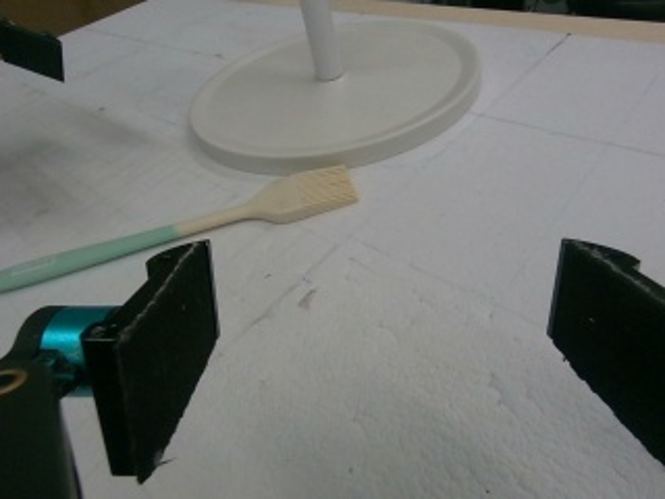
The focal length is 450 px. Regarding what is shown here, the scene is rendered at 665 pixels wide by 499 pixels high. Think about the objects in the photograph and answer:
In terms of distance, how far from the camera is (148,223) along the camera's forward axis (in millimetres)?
253

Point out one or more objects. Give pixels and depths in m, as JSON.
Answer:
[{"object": "white stand", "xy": [343, 88], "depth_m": 0.305}]

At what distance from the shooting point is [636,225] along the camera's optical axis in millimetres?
188

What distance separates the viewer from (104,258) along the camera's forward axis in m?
0.234

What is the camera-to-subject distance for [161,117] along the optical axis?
354mm

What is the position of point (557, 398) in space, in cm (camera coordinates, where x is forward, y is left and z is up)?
(14.2, -7.2, -4.7)

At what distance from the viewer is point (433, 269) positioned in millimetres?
191

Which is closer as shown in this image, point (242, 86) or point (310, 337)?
point (310, 337)

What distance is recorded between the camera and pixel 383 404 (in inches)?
5.96

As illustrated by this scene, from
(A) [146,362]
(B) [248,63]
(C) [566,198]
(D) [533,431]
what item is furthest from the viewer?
(B) [248,63]

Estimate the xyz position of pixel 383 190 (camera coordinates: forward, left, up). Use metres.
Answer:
(0.237, -0.027, 0.031)

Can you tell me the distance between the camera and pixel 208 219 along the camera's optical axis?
0.780 feet

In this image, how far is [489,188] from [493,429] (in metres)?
0.124

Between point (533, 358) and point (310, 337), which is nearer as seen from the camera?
point (533, 358)

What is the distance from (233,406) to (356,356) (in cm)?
4.8

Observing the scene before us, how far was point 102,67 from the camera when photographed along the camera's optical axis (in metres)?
0.473

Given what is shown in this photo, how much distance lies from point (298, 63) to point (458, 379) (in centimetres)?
28.1

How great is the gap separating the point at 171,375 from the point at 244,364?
0.319ft
